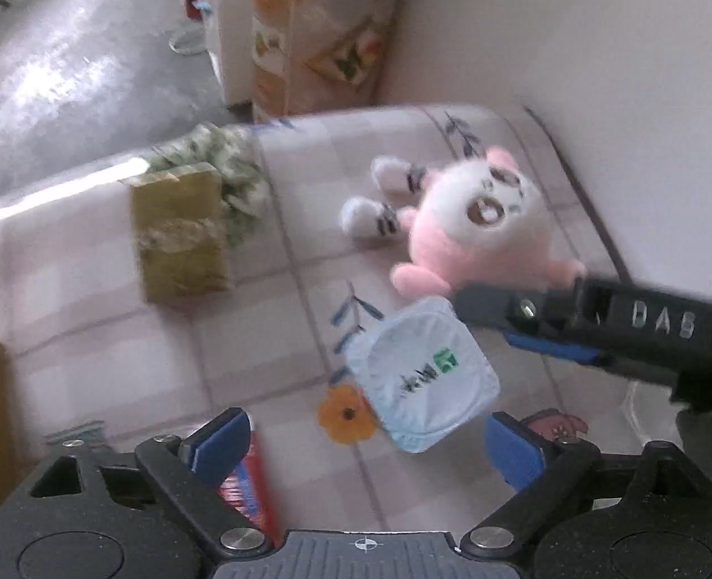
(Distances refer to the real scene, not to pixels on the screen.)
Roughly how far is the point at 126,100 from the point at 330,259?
88.7 cm

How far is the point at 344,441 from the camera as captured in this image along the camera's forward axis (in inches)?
9.14

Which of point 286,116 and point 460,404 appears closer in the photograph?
point 460,404

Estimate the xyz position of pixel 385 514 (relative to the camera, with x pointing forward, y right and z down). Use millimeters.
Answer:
(219, 17, 129)

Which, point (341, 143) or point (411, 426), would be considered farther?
point (341, 143)

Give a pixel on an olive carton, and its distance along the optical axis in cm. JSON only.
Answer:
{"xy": [181, 233], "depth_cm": 22.0}

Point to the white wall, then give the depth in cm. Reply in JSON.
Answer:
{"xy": [647, 86], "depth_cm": 24.1}

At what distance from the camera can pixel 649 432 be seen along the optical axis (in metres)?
0.245

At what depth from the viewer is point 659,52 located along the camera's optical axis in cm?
21.7

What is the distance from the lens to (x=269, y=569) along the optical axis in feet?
0.178

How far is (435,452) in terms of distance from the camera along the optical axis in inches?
9.32

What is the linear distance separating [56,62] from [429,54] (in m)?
1.099

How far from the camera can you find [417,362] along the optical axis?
0.632ft

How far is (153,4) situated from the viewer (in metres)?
0.995

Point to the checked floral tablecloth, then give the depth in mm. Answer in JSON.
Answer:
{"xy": [85, 306], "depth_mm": 235}

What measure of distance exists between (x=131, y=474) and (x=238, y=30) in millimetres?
791

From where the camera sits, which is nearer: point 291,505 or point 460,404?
point 460,404

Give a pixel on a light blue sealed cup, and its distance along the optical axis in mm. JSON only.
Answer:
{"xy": [420, 373], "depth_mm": 191}

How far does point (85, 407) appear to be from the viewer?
214mm

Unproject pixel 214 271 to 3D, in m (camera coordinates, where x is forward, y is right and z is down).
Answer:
(0.228, -0.079, -0.011)

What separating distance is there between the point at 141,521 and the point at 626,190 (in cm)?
38.0
